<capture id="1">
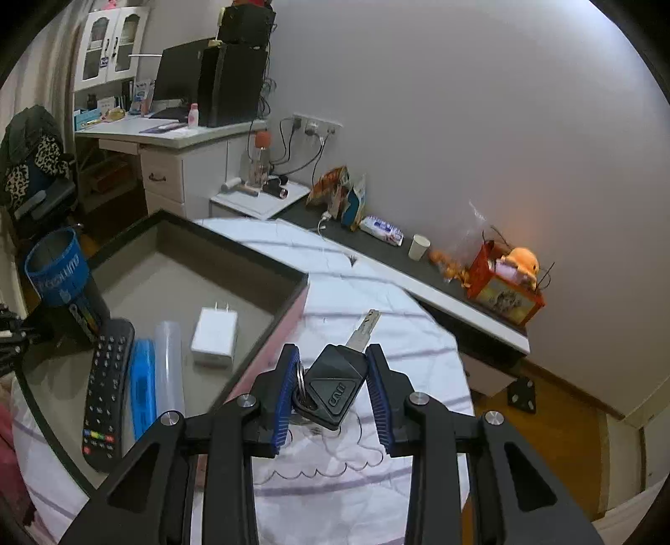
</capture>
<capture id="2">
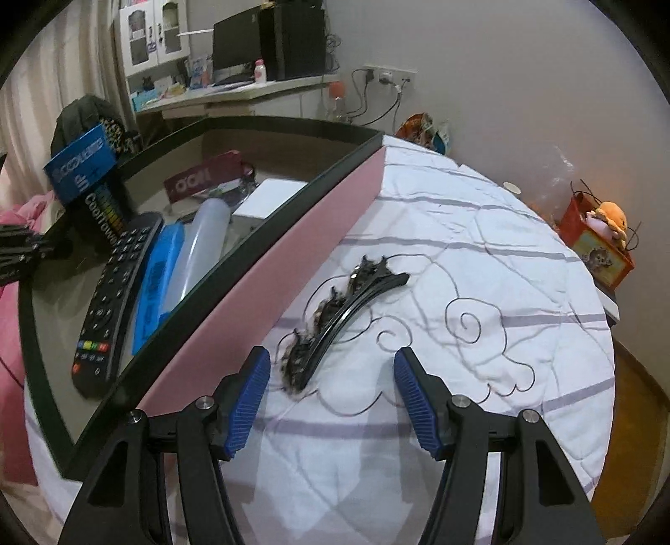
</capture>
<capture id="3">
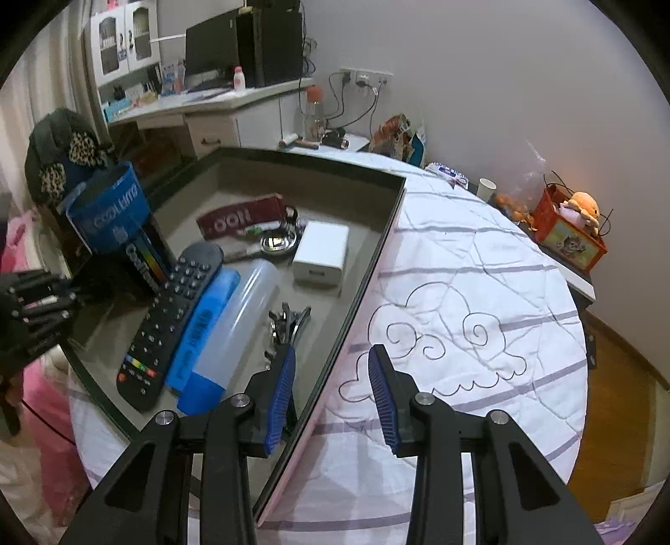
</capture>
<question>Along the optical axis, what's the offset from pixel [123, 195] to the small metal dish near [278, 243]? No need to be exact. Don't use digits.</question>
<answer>ninety-four millimetres</answer>
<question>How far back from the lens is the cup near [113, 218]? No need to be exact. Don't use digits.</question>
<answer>one hundred twenty-nine millimetres</answer>
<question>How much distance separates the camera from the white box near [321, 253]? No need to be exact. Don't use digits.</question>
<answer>two hundred seven millimetres</answer>
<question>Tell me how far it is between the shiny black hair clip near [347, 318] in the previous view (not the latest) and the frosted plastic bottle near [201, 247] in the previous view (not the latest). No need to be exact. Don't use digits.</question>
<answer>one hundred millimetres</answer>
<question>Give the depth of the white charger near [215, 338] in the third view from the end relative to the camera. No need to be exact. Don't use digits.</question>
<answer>two hundred nineteen millimetres</answer>
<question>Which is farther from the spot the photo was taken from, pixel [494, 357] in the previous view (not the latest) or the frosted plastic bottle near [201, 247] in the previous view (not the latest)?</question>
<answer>the frosted plastic bottle near [201, 247] in the previous view (not the latest)</answer>
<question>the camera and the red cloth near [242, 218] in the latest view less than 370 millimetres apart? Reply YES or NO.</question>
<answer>YES</answer>
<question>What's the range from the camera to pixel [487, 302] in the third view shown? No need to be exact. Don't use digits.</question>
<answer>two hundred eight millimetres</answer>
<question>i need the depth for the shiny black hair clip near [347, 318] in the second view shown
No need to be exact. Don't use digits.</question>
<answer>one hundred thirty-four millimetres</answer>
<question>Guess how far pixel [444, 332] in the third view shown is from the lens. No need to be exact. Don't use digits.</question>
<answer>one hundred ninety-two millimetres</answer>
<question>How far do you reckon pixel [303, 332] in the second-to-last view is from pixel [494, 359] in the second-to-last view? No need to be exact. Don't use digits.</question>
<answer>one hundred nine millimetres</answer>
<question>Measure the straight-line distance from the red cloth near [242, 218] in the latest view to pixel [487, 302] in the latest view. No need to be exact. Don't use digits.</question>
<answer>two hundred forty-three millimetres</answer>
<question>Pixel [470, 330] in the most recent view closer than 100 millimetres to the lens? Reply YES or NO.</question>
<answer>NO</answer>
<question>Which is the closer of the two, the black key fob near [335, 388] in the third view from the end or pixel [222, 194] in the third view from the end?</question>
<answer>the black key fob near [335, 388] in the third view from the end</answer>
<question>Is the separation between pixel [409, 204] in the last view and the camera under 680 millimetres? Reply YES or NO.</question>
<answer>YES</answer>
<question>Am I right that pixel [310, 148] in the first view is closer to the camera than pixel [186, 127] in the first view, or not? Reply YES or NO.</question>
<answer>NO</answer>
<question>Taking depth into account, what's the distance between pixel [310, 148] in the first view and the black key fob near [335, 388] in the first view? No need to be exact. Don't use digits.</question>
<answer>one thousand one hundred seventy-six millimetres</answer>
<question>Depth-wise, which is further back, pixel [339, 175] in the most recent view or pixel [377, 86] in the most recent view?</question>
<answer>pixel [377, 86] in the most recent view</answer>
